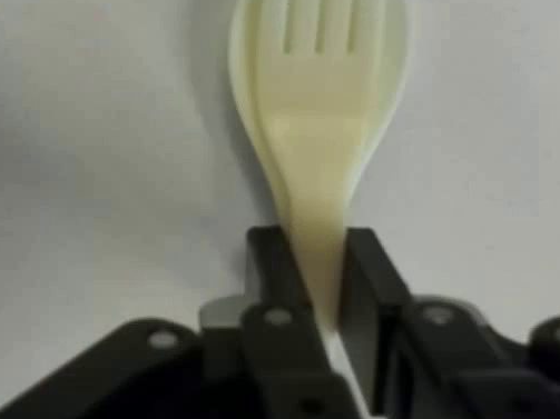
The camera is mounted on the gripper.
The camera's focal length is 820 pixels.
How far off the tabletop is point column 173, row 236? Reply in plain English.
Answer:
It's 0.0 cm up.
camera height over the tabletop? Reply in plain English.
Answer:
The camera is at 17.2 cm.
